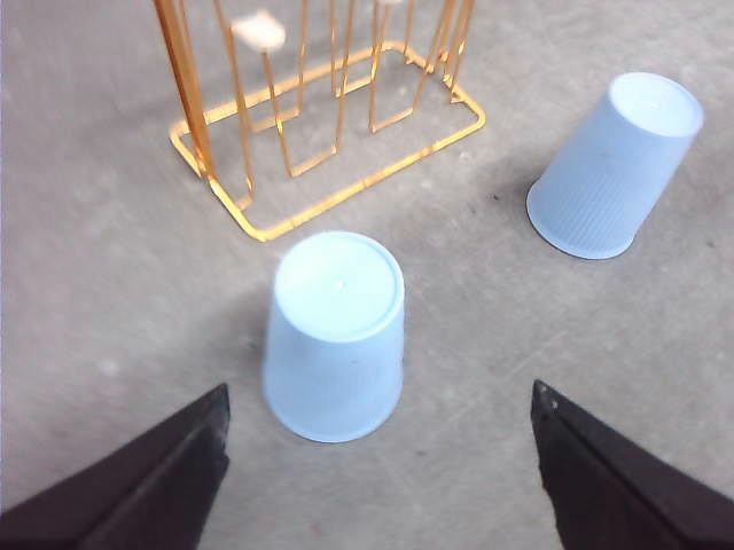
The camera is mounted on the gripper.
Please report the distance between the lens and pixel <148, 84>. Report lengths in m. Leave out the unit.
0.437
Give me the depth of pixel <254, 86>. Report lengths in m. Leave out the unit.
0.444
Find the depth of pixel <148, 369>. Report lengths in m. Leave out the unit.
0.311
